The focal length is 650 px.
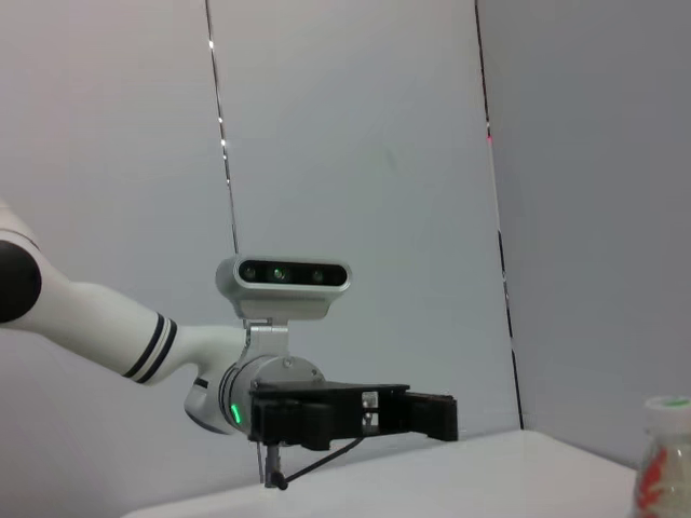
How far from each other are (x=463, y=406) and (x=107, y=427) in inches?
20.04

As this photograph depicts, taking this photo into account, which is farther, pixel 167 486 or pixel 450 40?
pixel 450 40

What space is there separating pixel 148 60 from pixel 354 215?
346 mm

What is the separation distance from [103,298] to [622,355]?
612 mm

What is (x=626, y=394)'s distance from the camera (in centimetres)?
80.5

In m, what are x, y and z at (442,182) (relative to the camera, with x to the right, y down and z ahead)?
(0.136, -0.119, 0.996)

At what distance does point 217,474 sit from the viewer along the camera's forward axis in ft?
2.903

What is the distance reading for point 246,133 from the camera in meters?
0.907

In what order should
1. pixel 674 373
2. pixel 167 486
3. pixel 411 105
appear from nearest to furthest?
pixel 674 373
pixel 167 486
pixel 411 105

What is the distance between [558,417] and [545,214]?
0.290 metres

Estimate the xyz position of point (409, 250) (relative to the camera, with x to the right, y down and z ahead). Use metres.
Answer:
(0.085, -0.015, 0.978)

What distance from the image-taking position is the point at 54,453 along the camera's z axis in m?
0.825

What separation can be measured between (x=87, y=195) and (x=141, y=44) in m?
0.211

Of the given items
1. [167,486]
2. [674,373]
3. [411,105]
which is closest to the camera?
[674,373]

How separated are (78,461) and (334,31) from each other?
26.58 inches

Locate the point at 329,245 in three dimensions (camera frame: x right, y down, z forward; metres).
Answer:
(-0.033, -0.022, 0.940)

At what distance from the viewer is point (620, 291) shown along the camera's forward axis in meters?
0.794

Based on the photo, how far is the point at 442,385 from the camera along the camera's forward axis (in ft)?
3.255

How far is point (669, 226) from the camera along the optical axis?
0.713 metres

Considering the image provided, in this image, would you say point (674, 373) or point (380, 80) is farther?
point (380, 80)

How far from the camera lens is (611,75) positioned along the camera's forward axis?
0.772m

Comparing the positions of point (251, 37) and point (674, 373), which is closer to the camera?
point (674, 373)

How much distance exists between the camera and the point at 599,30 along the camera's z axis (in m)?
0.781
